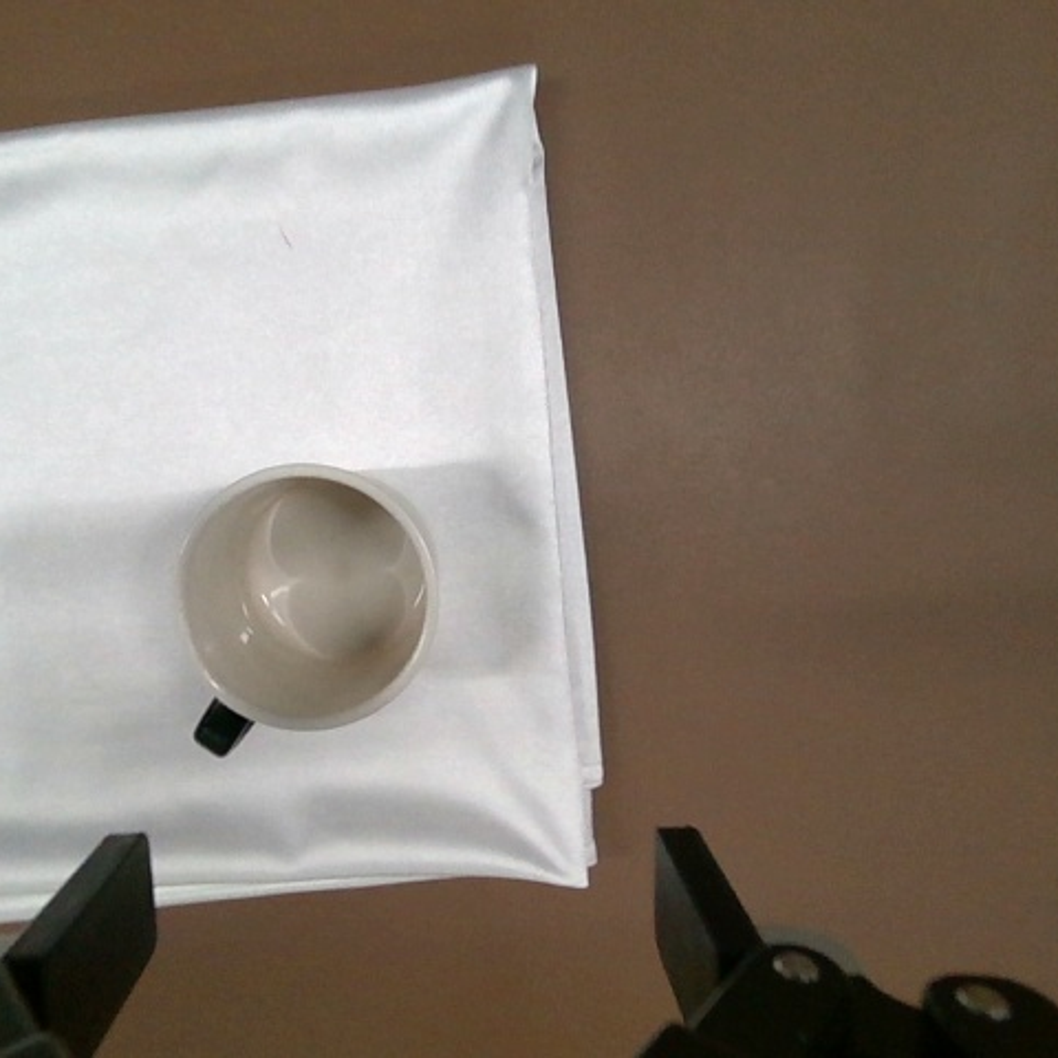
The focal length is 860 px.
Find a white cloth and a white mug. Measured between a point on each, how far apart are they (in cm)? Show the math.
White cloth: pixel (27, 340), depth ≈ 37.7 cm
White mug: pixel (307, 563), depth ≈ 38.2 cm
Difference across the image ≈ 15.9 cm
Depth difference = 38.2 − 37.7 = 0.5 cm
Total distance = √(difference across the image² + depth difference²) = √(15.9² + 0.5²) = 15.9 cm
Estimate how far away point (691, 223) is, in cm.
37.0
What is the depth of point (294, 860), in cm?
38.5
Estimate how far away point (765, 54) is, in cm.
36.4
